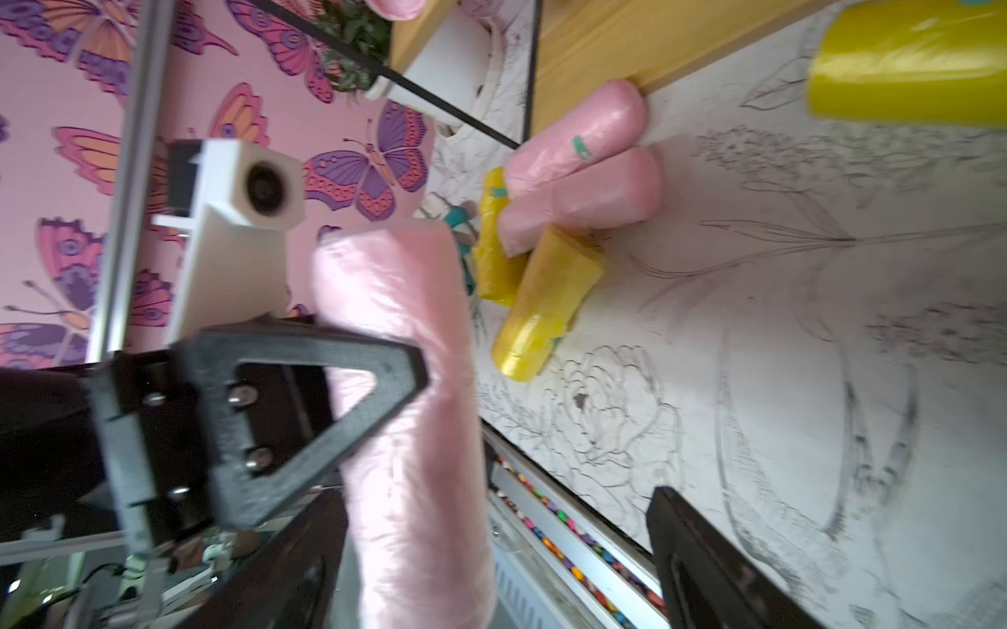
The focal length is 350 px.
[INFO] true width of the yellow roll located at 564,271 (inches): 2
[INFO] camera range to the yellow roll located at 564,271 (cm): 29
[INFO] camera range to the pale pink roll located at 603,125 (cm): 28
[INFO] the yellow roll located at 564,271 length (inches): 5
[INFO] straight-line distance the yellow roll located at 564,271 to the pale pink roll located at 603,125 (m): 0.11
